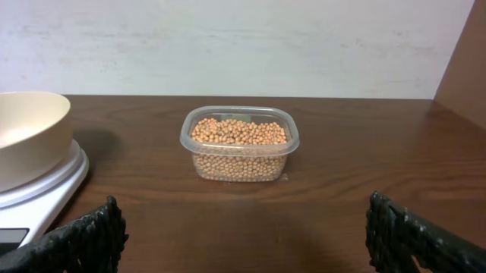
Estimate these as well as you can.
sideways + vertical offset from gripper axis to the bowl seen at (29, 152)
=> left by 220 millimetres / down by 50 millimetres
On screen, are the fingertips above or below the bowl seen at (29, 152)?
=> below
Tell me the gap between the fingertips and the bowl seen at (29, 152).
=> 271 millimetres
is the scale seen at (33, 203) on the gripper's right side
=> no
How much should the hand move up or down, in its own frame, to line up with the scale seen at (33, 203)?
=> down by 116 millimetres
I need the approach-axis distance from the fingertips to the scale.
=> 147 millimetres
